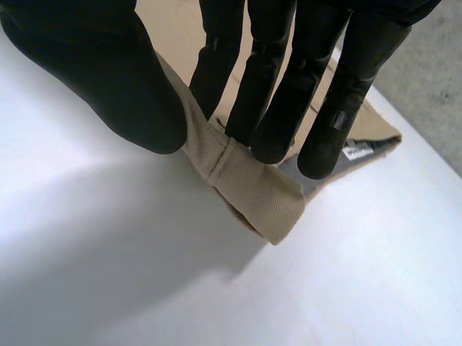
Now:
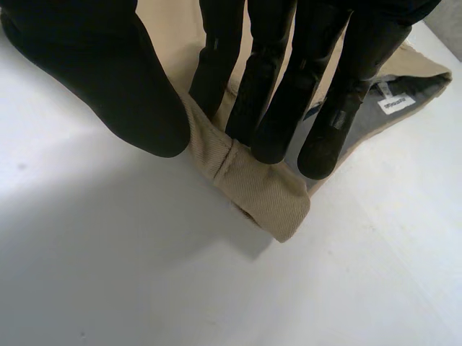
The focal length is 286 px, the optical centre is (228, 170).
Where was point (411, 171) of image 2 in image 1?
[363, 256]
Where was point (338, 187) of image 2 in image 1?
[276, 293]
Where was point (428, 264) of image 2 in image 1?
out of view
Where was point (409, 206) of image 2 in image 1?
[362, 302]
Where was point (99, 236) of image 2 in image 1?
out of view
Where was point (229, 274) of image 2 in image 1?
out of view
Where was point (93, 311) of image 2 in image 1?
out of view
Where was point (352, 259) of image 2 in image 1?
out of view
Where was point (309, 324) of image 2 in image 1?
out of view
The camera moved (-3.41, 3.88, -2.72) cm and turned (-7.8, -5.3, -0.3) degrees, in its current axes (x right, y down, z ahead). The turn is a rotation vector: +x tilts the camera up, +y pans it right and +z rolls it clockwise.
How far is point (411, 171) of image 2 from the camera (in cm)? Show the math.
Match in image 1: (363, 256)
Lens distortion: small
Corrected for the turn = (363, 256) rotated by (7.8, 5.3, 0.3) degrees = (392, 219)
Disparity in y = 219 - 171 = 48 px
Pixels from centre = 219 - 170 = 49 px
Depth = (focal length × move down - pixels from centre × move ahead) / disparity = (286 × 3.88 - 49 × (-2.72)) / 48 = (1109.68 - (-133.28)) / 48 = 1242.96 / 48 = 25.9 cm
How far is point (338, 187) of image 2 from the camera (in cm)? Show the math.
Match in image 1: (276, 293)
Lens distortion: small
Corrected for the turn = (276, 293) rotated by (7.8, 5.3, 0.3) degrees = (300, 251)
Disparity in y = 251 - 187 = 64 px
Pixels from centre = 251 - 170 = 81 px
Depth = (focal length × move down - pixels from centre × move ahead) / disparity = (286 × 3.88 - 81 × (-2.72)) / 64 = (1109.68 - (-220.32)) / 64 = 1330 / 64 = 20.8 cm
